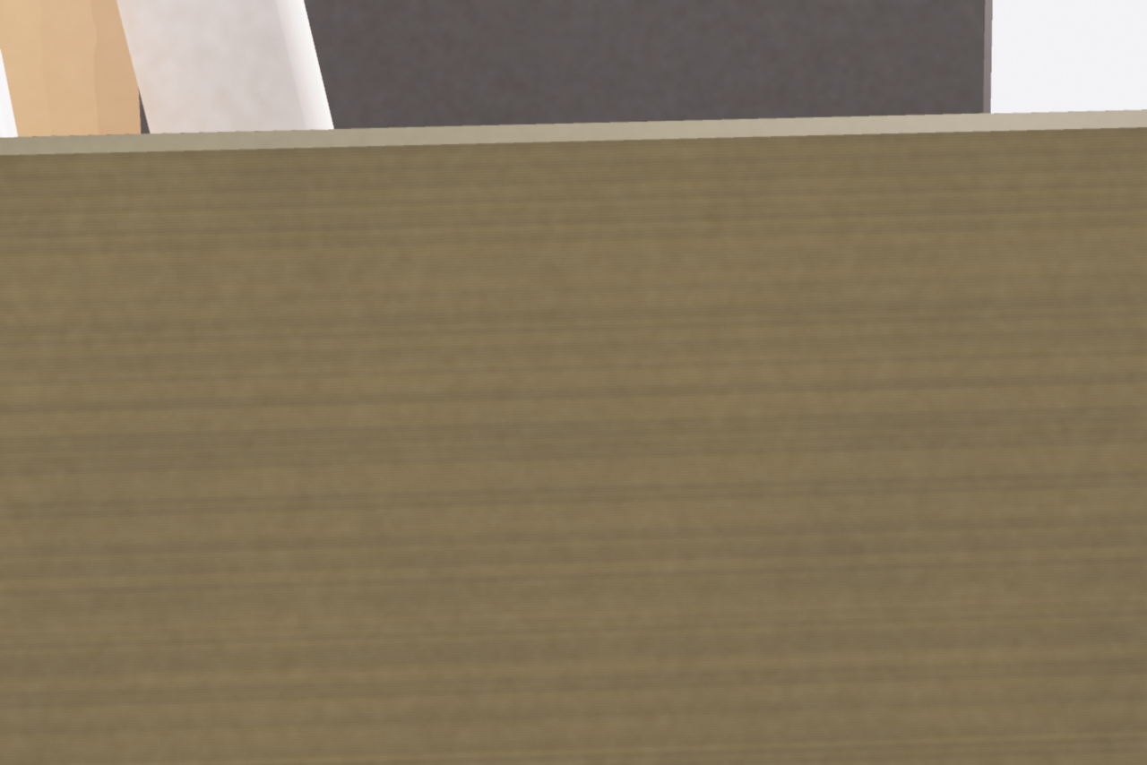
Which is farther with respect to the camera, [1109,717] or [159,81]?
[159,81]

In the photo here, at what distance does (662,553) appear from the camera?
77.7 cm

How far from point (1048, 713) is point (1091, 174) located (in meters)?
0.127

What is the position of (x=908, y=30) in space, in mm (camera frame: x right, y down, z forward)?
(156, -164, 1609)

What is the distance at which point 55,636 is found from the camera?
2.544ft

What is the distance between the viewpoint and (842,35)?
1629 mm

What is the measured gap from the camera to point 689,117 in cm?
168.8

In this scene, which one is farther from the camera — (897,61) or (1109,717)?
(897,61)

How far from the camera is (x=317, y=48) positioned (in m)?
1.807

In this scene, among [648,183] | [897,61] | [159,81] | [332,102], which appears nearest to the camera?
[648,183]

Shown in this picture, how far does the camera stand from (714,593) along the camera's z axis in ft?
2.558

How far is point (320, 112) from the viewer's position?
1077 millimetres

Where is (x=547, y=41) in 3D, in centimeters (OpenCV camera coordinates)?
(-1.3, -17.1, 172.5)

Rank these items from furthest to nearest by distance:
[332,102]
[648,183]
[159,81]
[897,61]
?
[332,102]
[897,61]
[159,81]
[648,183]

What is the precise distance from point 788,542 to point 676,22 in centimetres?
92.7

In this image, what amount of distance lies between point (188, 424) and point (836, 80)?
91.1 cm

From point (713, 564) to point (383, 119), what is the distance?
1039 mm

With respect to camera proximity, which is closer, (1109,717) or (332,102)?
(1109,717)

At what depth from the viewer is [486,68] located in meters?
1.749

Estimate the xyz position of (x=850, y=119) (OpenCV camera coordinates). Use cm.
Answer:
(6.2, -5.9, 76.9)

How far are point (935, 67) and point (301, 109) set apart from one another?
598 millimetres

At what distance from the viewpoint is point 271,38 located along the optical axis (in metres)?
1.057

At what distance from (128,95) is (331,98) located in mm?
3202
